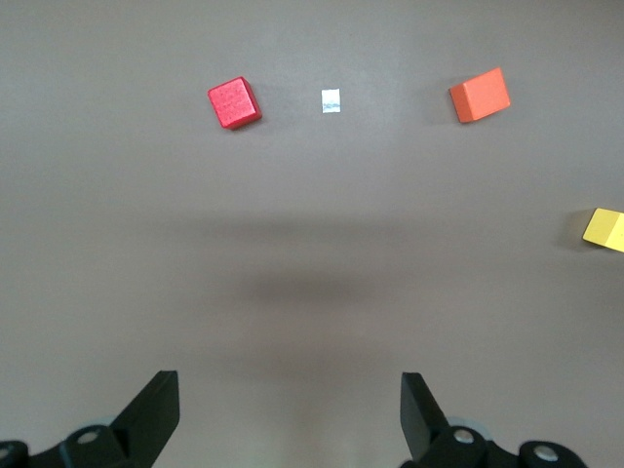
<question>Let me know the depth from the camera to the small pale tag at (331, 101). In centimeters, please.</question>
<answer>Approximately 51.3 centimeters.</answer>
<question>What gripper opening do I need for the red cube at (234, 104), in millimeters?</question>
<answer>Approximately 53 millimeters.</answer>
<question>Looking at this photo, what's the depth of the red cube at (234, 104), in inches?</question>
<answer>Approximately 18.5 inches.</answer>
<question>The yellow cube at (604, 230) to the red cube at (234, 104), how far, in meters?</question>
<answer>Approximately 0.537 meters.</answer>
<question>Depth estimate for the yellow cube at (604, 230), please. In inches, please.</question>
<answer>Approximately 20.9 inches.</answer>
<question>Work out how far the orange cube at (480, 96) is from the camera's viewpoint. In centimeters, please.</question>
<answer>Approximately 47.1 centimeters.</answer>
